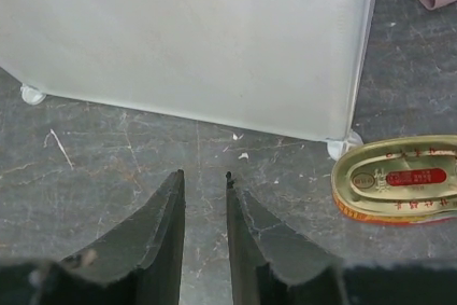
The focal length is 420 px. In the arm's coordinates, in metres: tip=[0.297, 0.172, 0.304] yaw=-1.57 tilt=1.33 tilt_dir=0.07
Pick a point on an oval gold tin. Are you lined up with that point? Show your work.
Oval gold tin: pixel (409, 180)
Going straight down, the gripper lands at: (282, 278)
Gap right in the picture: about 0.122 m
Gap up in the picture: about 0.075 m
Picture right, in the arm's axes = (cos(yaw), sin(yaw)) = (cos(-1.57), sin(-1.57)) = (0.001, -1.000)
Picture up, in the arm's axes = (-sin(yaw), cos(yaw)) = (1.000, 0.001)
Move = gap right * picture right + gap up * picture up = 0.122 * (0.001, -1.000) + 0.075 * (1.000, 0.001) = (0.075, -0.122) m
New position = tip + move = (0.297, 0.172) + (0.075, -0.122) = (0.372, 0.050) m
Length of the move = sqrt(0.075^2 + (-0.122)^2) = 0.143 m
Lined up (within 0.02 m)? 0.143 >= 0.02, so no
